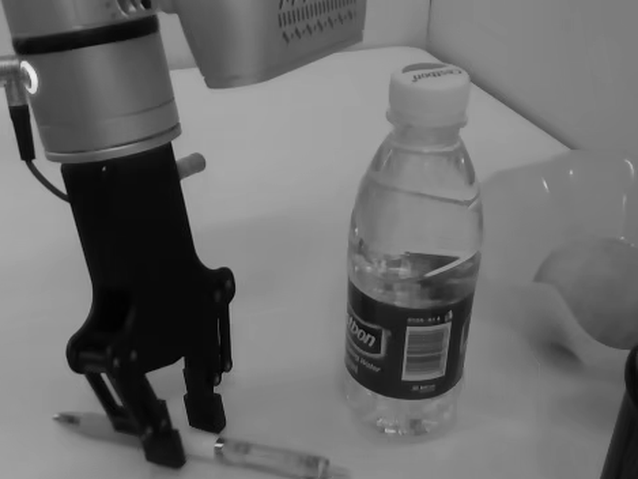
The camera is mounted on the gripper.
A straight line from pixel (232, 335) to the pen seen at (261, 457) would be 10.8cm long.
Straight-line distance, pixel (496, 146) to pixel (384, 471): 39.4cm.
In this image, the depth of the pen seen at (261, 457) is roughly 38.3cm.
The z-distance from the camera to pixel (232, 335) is 47.7cm.
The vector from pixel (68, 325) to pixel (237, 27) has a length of 24.6cm.
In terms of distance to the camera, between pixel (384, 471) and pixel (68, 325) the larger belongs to pixel (68, 325).
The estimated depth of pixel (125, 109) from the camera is 31.4cm.
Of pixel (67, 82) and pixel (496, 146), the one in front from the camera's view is pixel (67, 82).
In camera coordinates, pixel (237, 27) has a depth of 30.8cm.
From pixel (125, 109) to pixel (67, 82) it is 2.3cm.
